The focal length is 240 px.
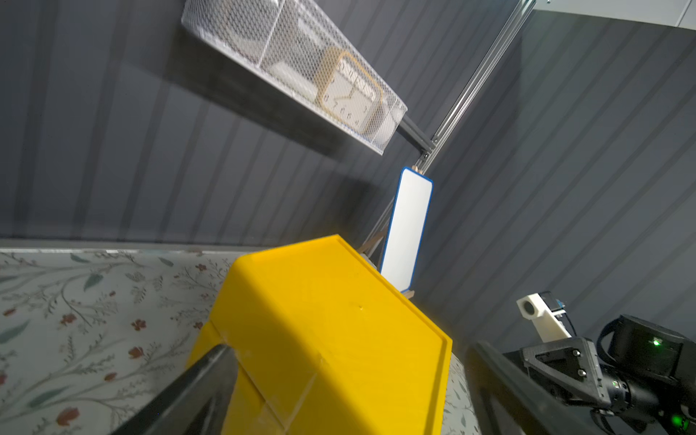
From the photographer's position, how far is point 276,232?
67.8 cm

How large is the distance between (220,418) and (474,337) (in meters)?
0.855

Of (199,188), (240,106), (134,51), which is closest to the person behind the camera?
(134,51)

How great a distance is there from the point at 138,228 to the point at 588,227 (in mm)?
1018

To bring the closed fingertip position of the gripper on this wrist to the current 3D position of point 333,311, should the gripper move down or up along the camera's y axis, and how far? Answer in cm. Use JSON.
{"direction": "down", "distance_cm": 3.2}

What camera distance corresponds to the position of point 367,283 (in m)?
0.305

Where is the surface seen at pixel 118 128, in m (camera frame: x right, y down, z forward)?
(-0.339, -0.123, 0.361)

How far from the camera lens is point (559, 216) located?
2.157 feet

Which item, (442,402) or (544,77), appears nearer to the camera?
(442,402)

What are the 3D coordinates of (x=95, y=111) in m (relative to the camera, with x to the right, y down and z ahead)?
(-0.348, -0.137, 0.337)

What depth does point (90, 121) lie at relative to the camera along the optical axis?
339mm

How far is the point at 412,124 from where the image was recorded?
70.3 cm

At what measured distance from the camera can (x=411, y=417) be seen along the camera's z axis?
183mm

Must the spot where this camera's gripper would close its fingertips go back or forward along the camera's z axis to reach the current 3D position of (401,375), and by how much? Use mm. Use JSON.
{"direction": "forward", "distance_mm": 115}

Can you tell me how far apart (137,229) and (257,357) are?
0.417 m

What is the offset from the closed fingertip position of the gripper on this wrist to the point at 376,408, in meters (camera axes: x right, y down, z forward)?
(0.020, 0.075, 0.076)

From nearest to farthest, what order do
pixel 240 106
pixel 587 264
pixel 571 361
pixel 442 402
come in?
pixel 442 402 < pixel 571 361 < pixel 240 106 < pixel 587 264

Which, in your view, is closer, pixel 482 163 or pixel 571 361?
pixel 571 361

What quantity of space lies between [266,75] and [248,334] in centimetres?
29.1

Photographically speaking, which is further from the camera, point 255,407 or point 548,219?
point 548,219

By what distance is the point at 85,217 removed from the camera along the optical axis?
15.68 inches

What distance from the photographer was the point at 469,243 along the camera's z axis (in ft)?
2.591

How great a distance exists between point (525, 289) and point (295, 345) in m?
0.751

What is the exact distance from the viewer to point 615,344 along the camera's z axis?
330mm

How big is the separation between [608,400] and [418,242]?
437 millimetres

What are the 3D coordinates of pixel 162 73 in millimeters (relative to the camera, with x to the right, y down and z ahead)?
(-270, -196, 357)

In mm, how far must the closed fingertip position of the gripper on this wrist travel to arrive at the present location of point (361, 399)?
102
